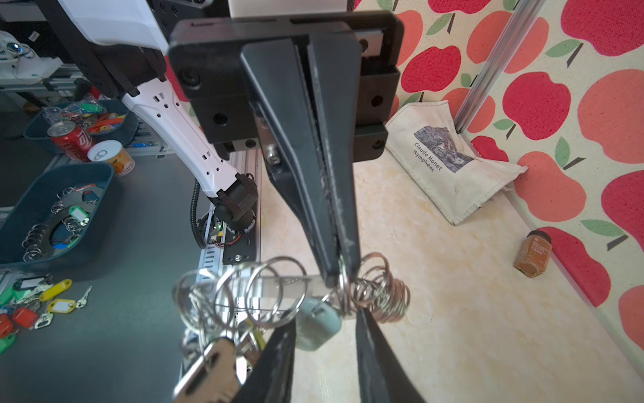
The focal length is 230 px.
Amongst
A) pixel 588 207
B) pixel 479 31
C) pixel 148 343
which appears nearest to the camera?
pixel 148 343

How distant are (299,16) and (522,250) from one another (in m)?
0.689

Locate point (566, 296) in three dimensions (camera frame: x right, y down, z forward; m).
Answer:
(0.540, 0.218, 0.505)

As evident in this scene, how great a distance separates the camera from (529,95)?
613 millimetres

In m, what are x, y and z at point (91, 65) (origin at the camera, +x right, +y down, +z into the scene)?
(-0.297, -0.150, 0.285)

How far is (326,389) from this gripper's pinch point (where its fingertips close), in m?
0.401

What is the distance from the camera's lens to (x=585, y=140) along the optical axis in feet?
1.673

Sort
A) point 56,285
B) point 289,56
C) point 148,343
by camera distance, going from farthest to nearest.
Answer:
point 56,285 → point 148,343 → point 289,56

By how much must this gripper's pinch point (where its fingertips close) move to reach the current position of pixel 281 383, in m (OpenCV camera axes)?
(-0.013, 0.005, -0.024)

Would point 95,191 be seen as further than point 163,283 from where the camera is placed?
Yes

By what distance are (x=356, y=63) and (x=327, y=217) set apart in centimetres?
5.7

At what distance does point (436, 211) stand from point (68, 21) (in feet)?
2.397

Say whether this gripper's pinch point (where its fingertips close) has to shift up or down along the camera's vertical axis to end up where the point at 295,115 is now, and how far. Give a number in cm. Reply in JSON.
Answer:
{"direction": "up", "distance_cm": 7.5}

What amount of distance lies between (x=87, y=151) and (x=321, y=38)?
0.800 m

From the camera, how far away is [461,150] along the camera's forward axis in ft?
2.430

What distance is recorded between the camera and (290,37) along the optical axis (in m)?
0.085

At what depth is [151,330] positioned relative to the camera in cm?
42.7

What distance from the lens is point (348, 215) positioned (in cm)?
6.8

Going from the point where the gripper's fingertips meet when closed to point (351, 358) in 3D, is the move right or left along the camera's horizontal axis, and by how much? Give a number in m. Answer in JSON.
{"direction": "right", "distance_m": 0.050}

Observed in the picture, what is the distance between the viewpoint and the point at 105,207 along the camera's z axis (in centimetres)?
52.0

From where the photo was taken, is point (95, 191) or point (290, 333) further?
point (95, 191)

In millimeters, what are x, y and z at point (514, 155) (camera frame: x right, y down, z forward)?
(561, -102, 671)

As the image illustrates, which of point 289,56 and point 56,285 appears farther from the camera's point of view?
point 56,285

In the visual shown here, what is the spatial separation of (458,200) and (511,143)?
0.271 metres

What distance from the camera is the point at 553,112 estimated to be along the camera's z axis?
0.564m

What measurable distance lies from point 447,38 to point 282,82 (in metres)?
0.744

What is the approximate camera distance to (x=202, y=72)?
0.087 m
